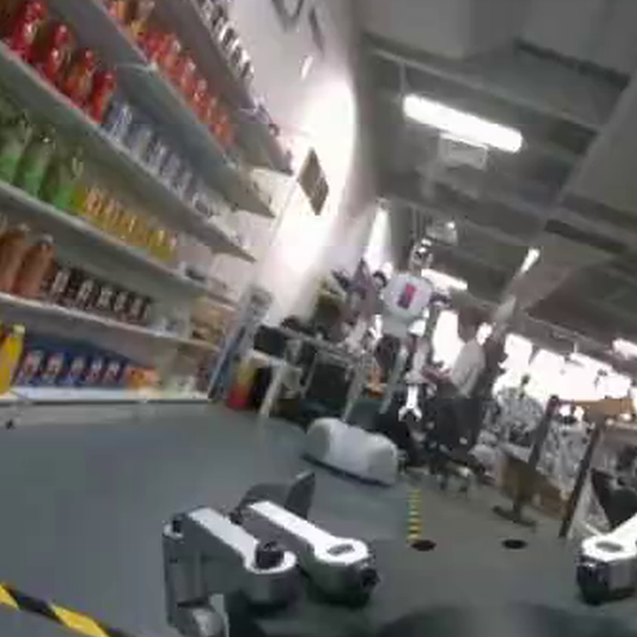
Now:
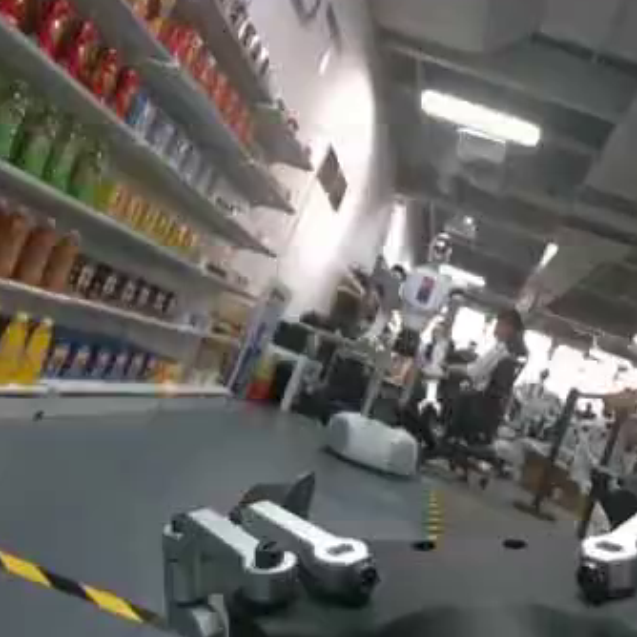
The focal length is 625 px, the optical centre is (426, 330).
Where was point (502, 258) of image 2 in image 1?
[484, 263]
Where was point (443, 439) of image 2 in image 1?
[423, 445]
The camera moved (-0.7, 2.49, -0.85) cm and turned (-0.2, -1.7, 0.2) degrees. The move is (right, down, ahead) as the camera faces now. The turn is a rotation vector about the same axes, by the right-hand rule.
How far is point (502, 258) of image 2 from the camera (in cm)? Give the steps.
Match in image 1: (484, 263)
Lens distortion: small
With the camera's turn undone = (484, 263) rotated by (0.2, 1.7, -0.2) degrees = (503, 260)
Disparity in y = 260 − 258 = 2 px, too small to triangulate
Depth by eye ≈ 818.8 cm
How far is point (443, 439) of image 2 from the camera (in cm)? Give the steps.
Match in image 1: (423, 445)
Lens distortion: small
With the camera's turn undone = (423, 445) rotated by (0.2, 1.7, -0.2) degrees = (442, 443)
Disparity in y = 443 − 439 = 4 px, too small to triangulate
Depth by eye ≈ 525.1 cm
